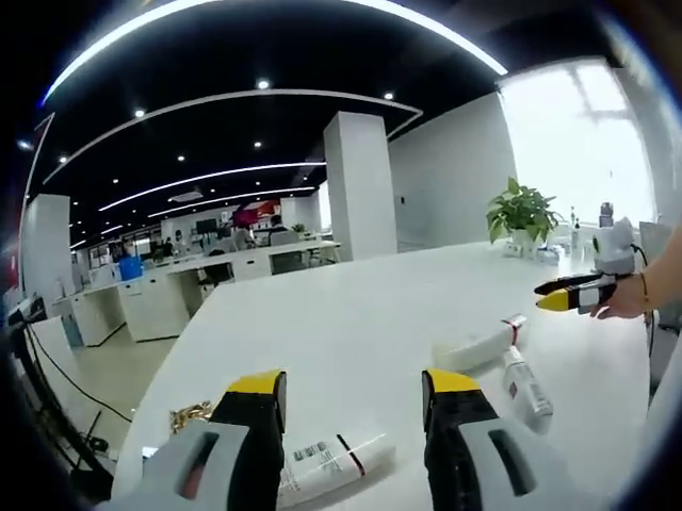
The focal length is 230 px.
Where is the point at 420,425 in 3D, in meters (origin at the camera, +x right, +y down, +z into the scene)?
(0.068, 0.152, 0.171)

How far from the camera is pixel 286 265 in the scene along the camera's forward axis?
2829 millimetres

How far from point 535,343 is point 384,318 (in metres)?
0.288

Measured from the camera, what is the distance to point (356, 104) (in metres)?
2.532

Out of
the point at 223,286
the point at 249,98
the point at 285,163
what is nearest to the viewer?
the point at 223,286

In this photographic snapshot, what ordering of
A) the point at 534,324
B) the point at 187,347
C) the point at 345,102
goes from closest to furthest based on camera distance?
the point at 534,324
the point at 187,347
the point at 345,102

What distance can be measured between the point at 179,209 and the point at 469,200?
594.2 cm

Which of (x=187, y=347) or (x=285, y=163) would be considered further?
(x=285, y=163)

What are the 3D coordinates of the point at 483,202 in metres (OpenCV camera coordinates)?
(1.495, -0.737, 2.142)

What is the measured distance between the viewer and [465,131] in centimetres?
209.8

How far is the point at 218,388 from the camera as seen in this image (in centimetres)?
23.9

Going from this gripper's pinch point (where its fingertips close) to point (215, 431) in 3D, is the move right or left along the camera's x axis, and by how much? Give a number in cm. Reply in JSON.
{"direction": "left", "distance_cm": 4.2}

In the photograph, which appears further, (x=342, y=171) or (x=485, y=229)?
(x=342, y=171)

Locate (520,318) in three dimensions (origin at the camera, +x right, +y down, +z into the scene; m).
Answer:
(0.258, 0.077, 0.264)

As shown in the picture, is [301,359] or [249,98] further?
[249,98]

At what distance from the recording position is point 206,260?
2.236 m

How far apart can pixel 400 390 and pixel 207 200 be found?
5696mm

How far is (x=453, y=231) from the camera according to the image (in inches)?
103.42

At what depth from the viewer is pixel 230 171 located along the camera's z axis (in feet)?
12.832

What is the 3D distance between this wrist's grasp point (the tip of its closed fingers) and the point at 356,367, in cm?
18.3

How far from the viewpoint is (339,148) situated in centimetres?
254.9

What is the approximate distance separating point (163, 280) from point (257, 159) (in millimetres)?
3168

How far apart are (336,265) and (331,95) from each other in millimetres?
2319

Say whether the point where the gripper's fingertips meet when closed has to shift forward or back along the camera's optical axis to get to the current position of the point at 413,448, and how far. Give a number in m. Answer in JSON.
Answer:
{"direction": "forward", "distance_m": 0.021}

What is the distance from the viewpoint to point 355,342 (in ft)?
1.163

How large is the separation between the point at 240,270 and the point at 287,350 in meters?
1.974

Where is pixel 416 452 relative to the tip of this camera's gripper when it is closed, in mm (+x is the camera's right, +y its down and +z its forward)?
(59, 110, 15)
